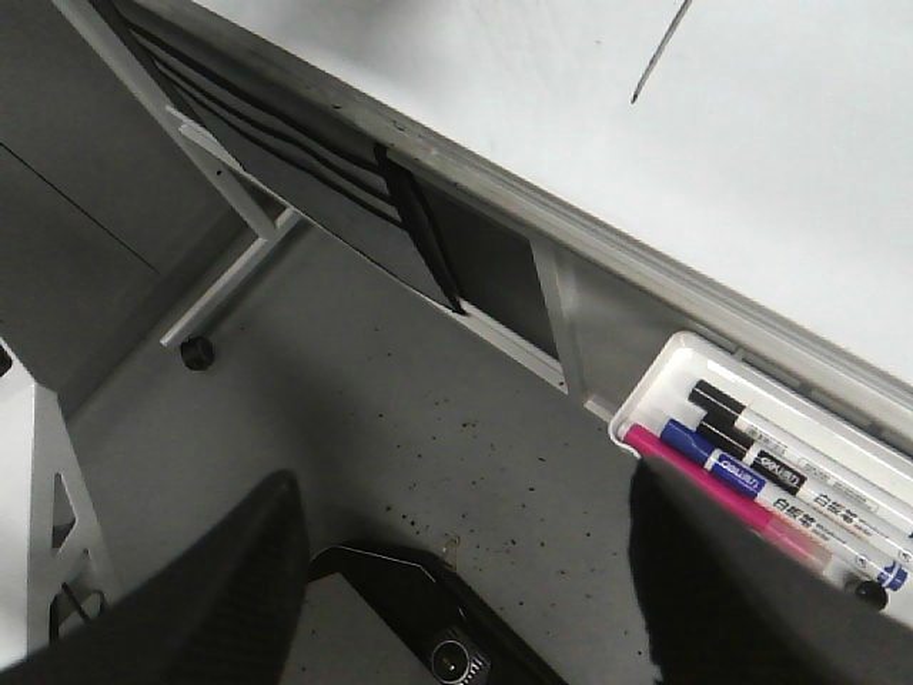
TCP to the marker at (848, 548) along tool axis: 21.6 centimeters
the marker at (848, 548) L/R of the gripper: right
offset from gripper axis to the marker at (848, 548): 21.3 centimeters right, 17.7 centimeters down
